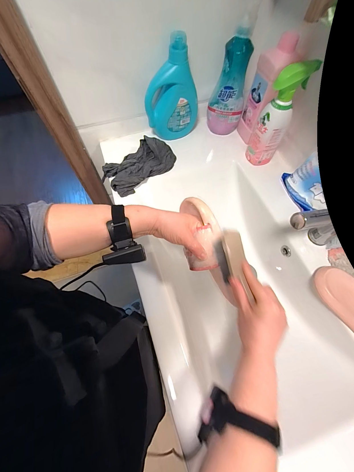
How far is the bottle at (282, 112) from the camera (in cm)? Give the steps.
Endpoints: (305, 60), (250, 163)
True size ≈ 28.6 cm
Size in pixels = √((305 − 250)² + (163 − 60)²) = 117 px
Focal length ≈ 200 px
Distance from the camera = focal length × true size / size in pixels = 200 × 28.6 / 117 = 48.9 cm
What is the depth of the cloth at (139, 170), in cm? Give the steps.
Endpoints: (111, 187), (169, 145)
True size ≈ 19.4 cm
Size in pixels = √((169 − 111)² + (187 − 145)²) = 72 px
Distance from the camera = focal length × true size / size in pixels = 200 × 19.4 / 72 = 53.9 cm
